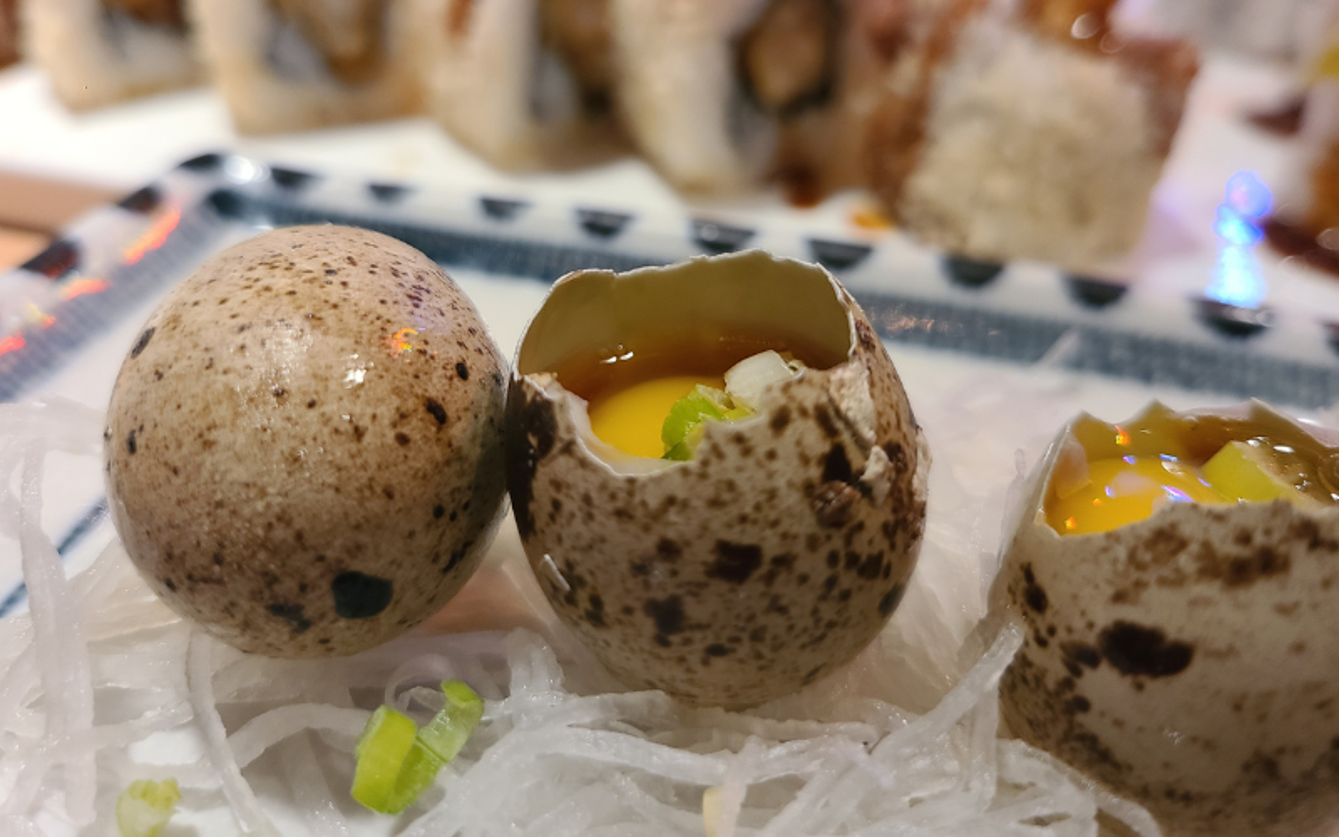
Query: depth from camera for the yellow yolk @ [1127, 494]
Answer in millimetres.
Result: 70
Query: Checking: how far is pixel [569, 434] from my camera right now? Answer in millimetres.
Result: 64
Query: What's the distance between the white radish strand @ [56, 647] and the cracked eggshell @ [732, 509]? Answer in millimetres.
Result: 45
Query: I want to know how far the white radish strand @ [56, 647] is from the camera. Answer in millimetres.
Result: 73
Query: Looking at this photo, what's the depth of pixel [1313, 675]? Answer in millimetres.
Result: 60
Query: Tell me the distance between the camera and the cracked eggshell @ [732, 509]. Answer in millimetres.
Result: 62
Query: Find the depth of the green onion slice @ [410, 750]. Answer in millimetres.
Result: 70
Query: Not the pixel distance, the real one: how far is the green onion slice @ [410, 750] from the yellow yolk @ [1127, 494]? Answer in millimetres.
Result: 46
